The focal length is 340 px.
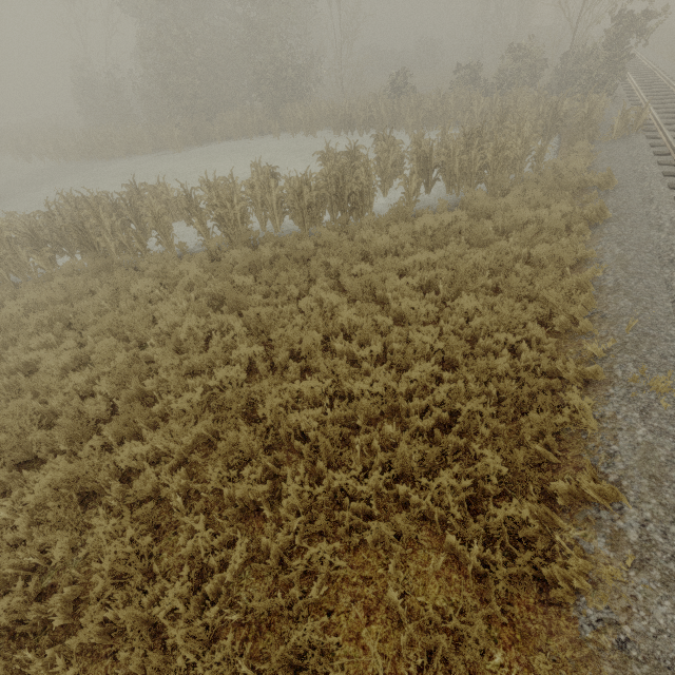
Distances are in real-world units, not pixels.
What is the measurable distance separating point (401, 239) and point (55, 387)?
8.46 m

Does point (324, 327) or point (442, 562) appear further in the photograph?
point (324, 327)

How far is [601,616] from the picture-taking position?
3225mm

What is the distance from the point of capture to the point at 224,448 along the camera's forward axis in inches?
193

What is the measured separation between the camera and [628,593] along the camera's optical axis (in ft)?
10.7

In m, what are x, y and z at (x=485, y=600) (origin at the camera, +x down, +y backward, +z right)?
(2.85, -3.66, 1.61)

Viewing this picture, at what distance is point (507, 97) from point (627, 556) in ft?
72.4

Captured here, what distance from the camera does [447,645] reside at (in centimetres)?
325

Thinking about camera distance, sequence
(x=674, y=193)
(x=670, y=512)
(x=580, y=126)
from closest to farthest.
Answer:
(x=670, y=512) < (x=674, y=193) < (x=580, y=126)

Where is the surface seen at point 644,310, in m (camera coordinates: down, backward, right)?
(-0.48, -5.96, 5.43)

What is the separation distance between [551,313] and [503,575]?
5071mm

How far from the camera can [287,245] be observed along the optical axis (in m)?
9.74

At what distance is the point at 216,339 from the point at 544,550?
249 inches

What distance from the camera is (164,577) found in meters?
4.20

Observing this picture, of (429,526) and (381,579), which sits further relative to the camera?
(429,526)

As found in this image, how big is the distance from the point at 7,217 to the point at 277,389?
49.9ft

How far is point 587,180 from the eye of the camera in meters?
10.6

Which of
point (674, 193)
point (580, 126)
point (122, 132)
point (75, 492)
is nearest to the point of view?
point (75, 492)

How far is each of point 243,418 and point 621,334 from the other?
6.57 metres

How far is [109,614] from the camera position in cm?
367

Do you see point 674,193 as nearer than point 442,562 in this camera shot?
No

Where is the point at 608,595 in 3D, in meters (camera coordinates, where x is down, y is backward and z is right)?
(2.52, -3.30, 2.64)

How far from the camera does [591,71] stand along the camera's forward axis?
1702cm
